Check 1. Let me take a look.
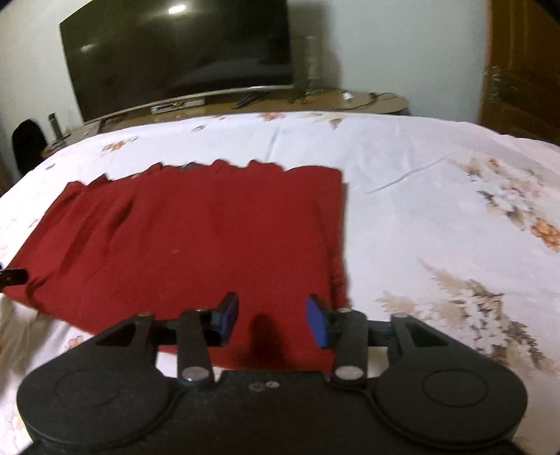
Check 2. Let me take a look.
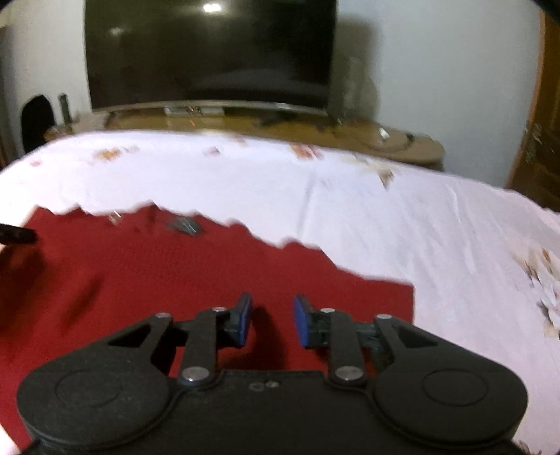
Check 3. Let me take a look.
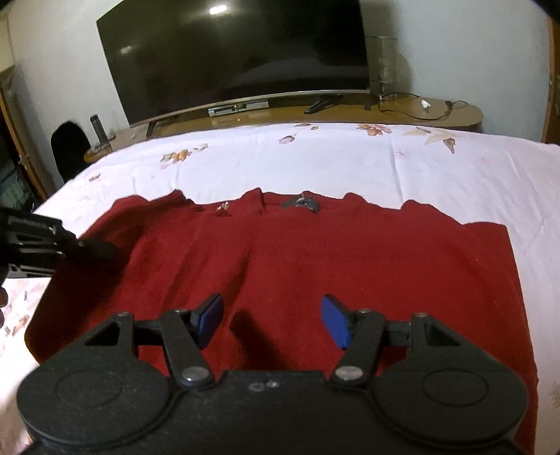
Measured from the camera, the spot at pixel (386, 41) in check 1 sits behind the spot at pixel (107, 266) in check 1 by 64 cm.
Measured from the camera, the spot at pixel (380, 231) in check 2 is 30 cm away.
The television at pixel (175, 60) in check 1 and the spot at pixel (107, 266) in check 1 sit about 104 cm from each other.
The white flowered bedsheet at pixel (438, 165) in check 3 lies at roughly 33 cm from the camera.
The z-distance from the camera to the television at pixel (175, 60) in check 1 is 87 cm.
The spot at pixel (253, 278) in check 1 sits 21 cm from the camera.
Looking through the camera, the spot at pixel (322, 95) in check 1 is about 99 cm away.
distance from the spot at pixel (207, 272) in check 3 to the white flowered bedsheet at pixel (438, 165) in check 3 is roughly 36 cm
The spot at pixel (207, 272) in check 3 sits 18 cm from the camera.
